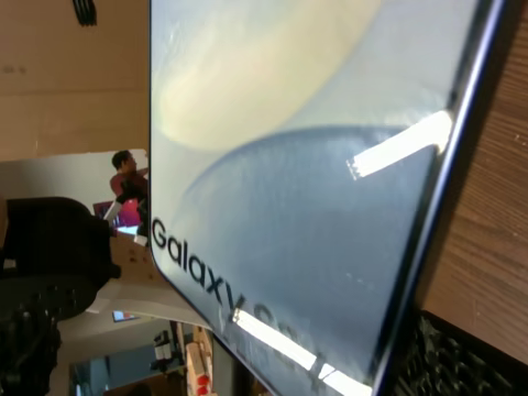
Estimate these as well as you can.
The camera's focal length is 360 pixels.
Operator: To line the hand up with the phone, how far left or right, and how far up or down (centimeters)? Count right and up as positive.
Robot: 1.3, 6.2
Operator: camera to the phone distance pls
Use centimeters.
Robot: 5.2
